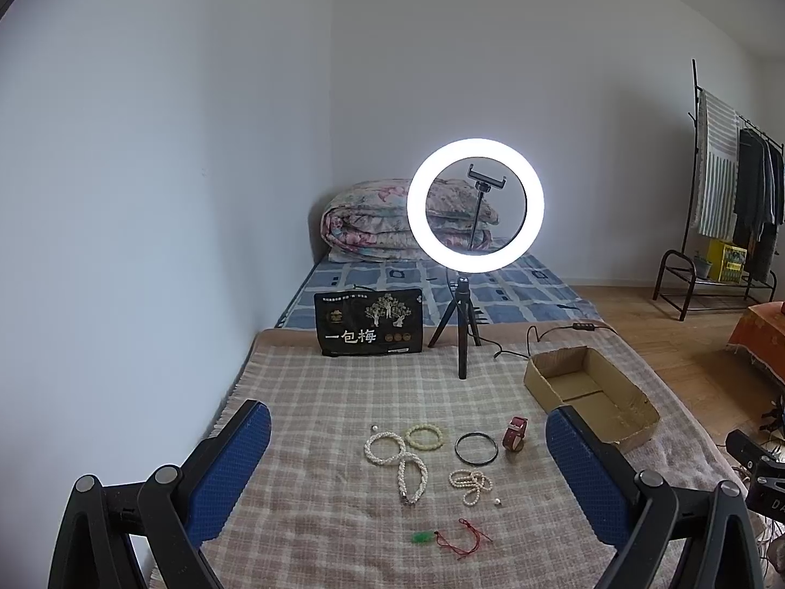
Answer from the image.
If a person described the black printed package as being to the left of the red-strap watch here, did they get it right?
=> yes
The red-strap watch is not as close as the black printed package to which side edge of the photo, right or left?
=> left
If depth keying removed only the more distant of the green pendant and the black printed package, would the black printed package disappear from the picture?
=> yes
With a gradient filter shading the upper part of the frame, which of the red-strap watch or the green pendant receives heavier shading?
=> the red-strap watch
